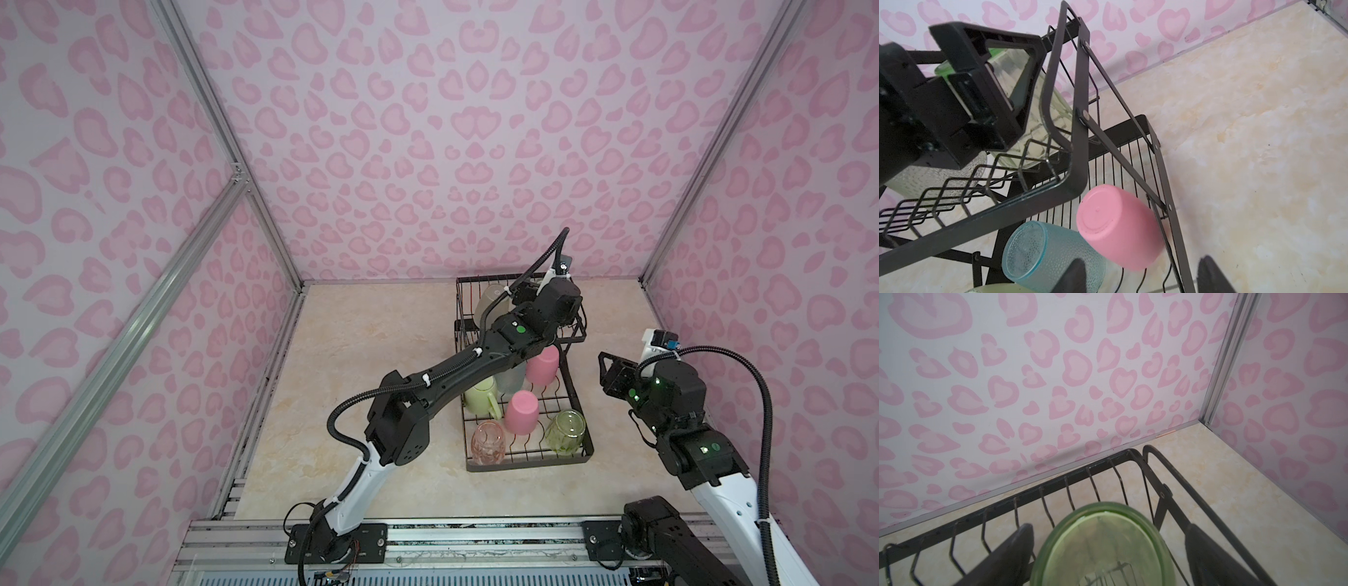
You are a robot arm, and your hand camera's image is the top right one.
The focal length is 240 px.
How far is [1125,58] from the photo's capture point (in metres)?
0.589

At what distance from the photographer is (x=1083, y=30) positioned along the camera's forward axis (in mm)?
253

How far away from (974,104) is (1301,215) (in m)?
0.346

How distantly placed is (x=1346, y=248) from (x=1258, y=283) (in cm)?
9.9

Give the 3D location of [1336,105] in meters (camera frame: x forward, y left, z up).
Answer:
(0.309, -0.323, 0.056)

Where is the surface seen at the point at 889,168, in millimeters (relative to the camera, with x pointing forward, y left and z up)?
(138, 116, -10)

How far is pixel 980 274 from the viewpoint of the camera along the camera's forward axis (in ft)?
1.169

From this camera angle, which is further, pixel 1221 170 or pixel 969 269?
pixel 969 269

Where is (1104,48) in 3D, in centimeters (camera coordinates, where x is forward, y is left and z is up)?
(57.0, 1.9, 22.2)

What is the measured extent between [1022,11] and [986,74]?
465 mm

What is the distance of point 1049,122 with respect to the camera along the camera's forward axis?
13.8 centimetres

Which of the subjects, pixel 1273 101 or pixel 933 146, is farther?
pixel 1273 101

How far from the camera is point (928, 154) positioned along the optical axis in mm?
150

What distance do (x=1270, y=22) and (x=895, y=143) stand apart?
587 mm

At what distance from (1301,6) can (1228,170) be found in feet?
1.215

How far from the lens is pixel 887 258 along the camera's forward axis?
0.185 meters

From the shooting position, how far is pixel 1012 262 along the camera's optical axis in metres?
0.276

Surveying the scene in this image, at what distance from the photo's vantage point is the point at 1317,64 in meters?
0.353

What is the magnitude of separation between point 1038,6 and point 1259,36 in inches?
18.13

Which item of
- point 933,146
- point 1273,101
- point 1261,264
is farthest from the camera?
point 1273,101

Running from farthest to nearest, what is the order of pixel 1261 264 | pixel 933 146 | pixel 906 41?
pixel 906 41, pixel 1261 264, pixel 933 146

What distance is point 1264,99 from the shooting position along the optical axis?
37.0 centimetres

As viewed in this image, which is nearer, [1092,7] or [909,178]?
[909,178]
